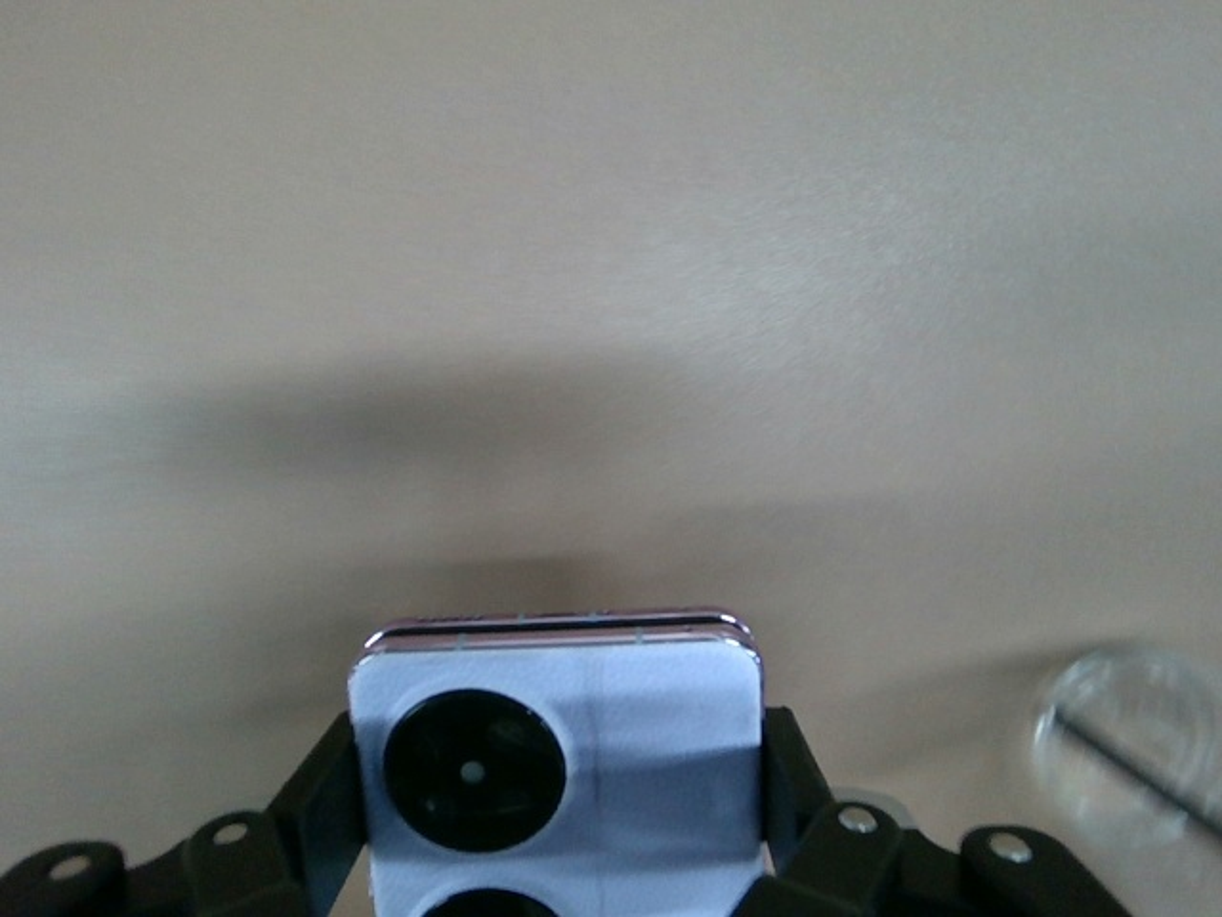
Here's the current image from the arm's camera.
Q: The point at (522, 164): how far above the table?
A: 0 millimeters.
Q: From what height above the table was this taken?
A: 210 millimeters.
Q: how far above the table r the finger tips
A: 56 millimeters.
